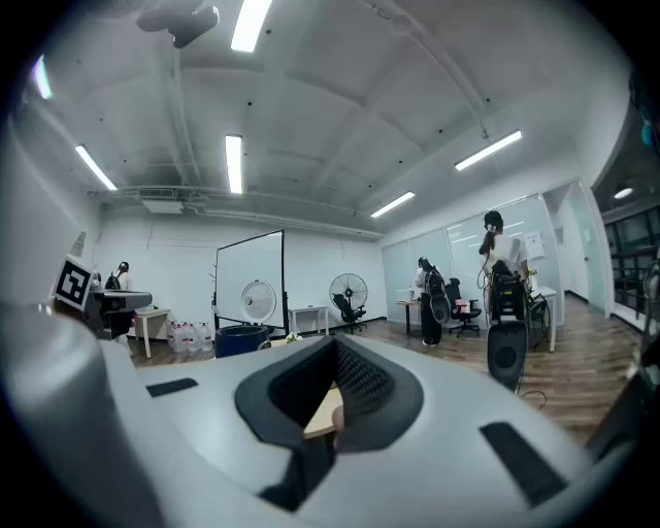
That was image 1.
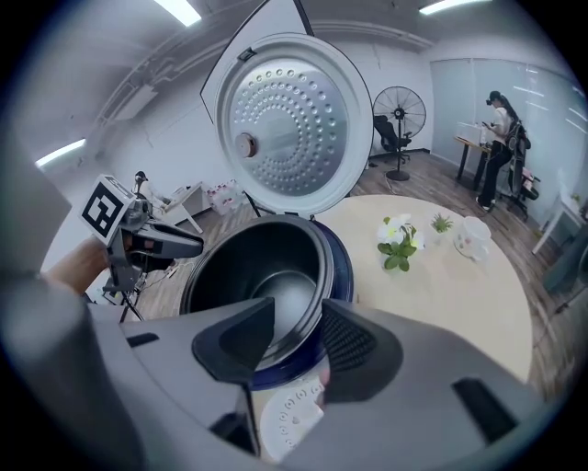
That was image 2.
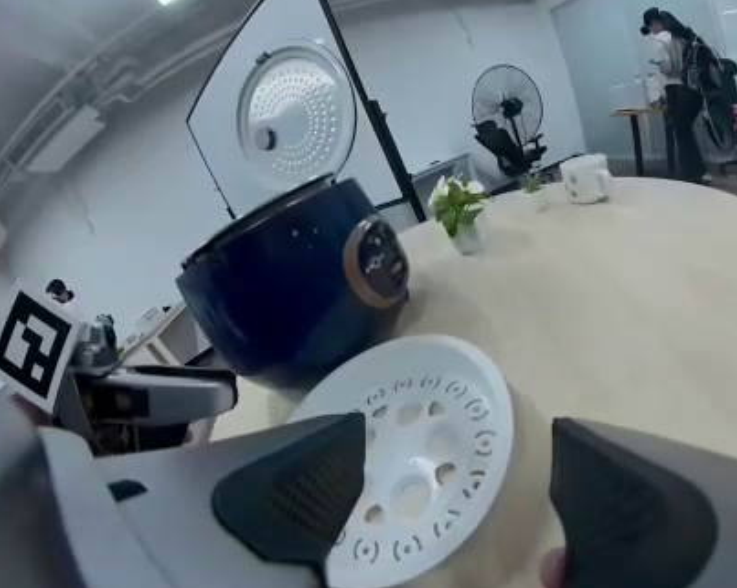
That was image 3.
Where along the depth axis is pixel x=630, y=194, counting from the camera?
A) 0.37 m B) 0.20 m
A)
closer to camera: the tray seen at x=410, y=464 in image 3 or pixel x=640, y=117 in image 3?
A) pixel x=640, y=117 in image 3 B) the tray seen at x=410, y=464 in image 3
B)
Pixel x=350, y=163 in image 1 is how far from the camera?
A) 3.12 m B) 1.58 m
A)
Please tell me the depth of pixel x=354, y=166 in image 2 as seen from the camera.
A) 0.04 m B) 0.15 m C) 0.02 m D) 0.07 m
B)
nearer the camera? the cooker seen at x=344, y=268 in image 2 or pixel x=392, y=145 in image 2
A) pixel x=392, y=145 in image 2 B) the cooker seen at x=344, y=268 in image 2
B)
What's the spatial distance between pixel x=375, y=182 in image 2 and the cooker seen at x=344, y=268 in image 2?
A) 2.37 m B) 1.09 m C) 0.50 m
A)
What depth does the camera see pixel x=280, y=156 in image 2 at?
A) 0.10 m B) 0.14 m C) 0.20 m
C)
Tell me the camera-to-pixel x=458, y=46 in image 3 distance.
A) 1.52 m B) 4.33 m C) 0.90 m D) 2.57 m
D)
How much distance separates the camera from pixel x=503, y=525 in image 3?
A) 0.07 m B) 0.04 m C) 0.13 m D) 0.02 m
C)
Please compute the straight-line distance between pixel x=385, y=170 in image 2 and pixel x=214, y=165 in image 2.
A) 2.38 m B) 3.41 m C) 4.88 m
B)
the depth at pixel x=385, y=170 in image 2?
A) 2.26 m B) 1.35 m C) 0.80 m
A)
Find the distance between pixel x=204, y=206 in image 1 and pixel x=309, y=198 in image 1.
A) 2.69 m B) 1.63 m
A)
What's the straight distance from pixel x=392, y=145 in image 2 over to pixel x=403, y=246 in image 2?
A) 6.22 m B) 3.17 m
B)
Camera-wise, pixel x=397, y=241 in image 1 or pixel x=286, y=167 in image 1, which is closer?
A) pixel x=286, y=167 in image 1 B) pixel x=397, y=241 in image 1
A)
